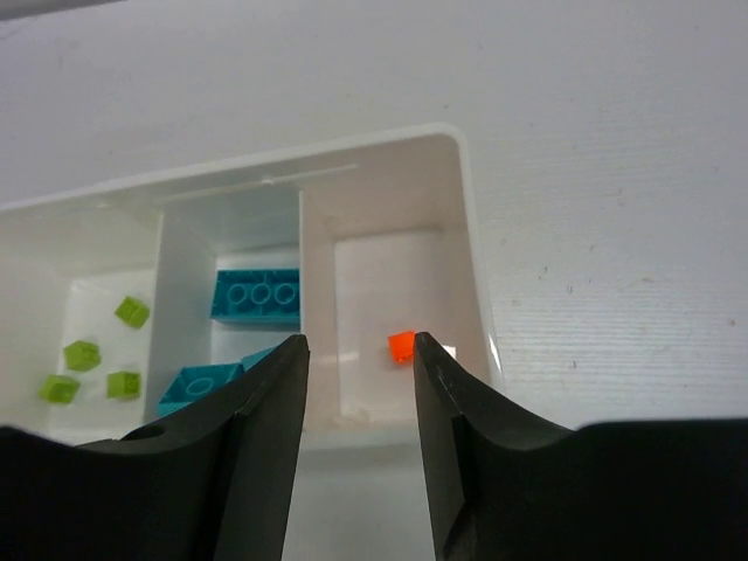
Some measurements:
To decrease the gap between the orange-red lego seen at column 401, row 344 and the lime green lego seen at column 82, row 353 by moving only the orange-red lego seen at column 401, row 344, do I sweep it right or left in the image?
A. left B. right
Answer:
A
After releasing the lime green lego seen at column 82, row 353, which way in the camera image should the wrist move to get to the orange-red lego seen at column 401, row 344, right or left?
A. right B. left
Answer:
A
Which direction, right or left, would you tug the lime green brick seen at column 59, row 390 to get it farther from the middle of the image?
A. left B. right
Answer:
A
